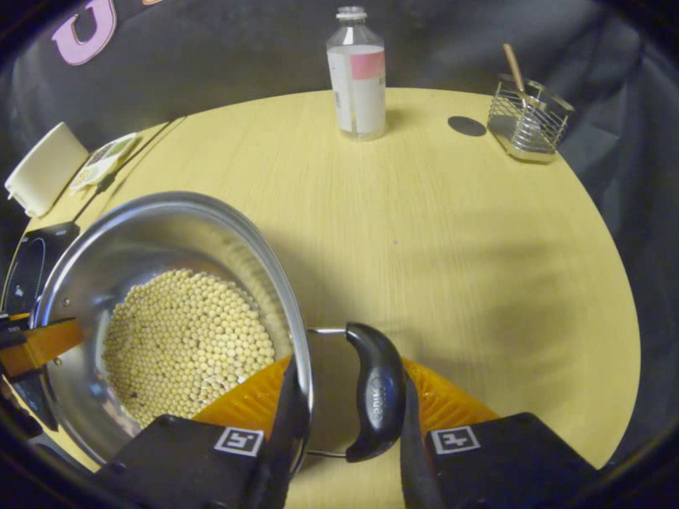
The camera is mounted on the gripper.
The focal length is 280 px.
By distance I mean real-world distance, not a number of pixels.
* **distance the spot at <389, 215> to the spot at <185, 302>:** 20.0 cm
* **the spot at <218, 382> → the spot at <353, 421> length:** 10.1 cm
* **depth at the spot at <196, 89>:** 35.6 cm
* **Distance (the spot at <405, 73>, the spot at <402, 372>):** 48.2 cm
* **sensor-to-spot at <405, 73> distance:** 35.0 cm
